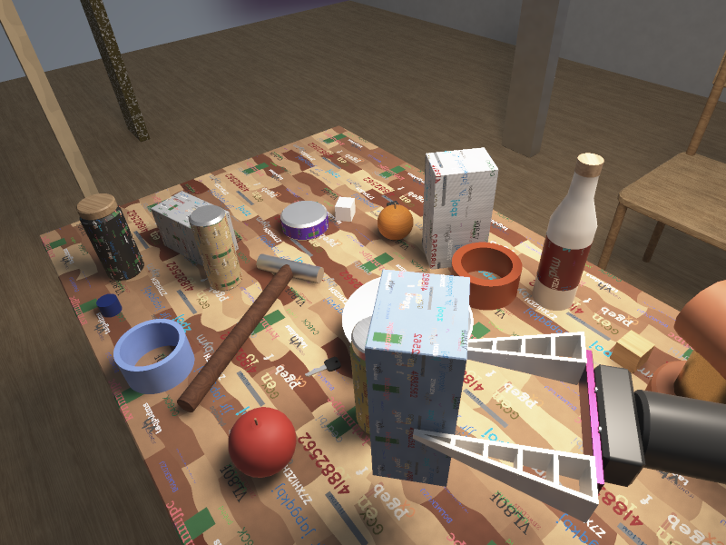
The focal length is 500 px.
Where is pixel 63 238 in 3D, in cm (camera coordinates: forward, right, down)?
(93.6, -55.8, -6.4)

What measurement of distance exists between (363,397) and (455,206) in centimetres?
33.4

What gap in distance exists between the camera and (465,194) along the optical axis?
73.4 centimetres

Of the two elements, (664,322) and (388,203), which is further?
(388,203)

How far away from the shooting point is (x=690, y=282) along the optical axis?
73.66 inches

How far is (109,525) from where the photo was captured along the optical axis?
4.233ft

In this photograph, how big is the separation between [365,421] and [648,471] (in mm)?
315

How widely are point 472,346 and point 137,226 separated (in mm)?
755

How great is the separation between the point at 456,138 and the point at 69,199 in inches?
81.27

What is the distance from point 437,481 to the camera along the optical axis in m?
0.430

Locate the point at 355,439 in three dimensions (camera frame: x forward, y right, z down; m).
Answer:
(0.596, -0.009, 0.198)

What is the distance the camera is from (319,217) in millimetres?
888

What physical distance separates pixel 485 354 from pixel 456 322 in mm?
101

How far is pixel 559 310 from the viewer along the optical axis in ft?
2.421

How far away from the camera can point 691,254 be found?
1988mm

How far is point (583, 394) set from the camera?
15.50 inches

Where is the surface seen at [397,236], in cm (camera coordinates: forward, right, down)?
(85.9, 6.0, -6.1)

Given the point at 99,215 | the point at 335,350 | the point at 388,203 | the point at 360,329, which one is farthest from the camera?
the point at 388,203

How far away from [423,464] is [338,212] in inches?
23.07

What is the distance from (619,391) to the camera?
374 millimetres

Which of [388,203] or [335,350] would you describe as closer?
[335,350]

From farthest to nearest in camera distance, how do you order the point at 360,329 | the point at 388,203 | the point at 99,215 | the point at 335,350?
the point at 388,203
the point at 99,215
the point at 335,350
the point at 360,329
